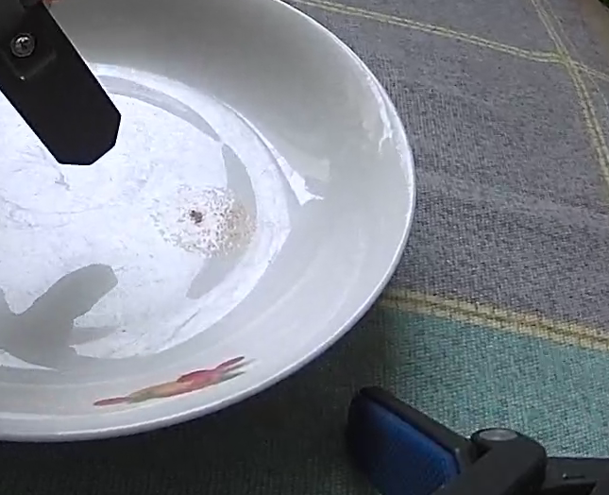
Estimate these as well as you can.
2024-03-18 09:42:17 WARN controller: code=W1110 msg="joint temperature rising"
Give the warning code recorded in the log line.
The warning code is W1110.

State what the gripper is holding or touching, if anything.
The gripper doesn't appear to be holding anything, though it's unclear whether it touches anything.

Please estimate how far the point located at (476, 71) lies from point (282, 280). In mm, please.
154 mm

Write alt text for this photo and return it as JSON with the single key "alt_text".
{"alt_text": "A white dish with brownish specks inside, on a grey and green cloth, with black gripper parts at the edges of the view."}

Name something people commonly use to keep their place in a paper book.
A bookmark

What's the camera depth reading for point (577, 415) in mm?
173 mm

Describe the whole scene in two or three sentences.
A shiny white dish with a red and green painted motif near its rim sits on a woven cloth in grey and green with yellowish lines. Inside it is a patch of brownish specks around a small dark spot. A black piece reaches in at the upper left, and a black and blue part shows at the lower right.

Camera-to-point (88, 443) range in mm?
139 mm

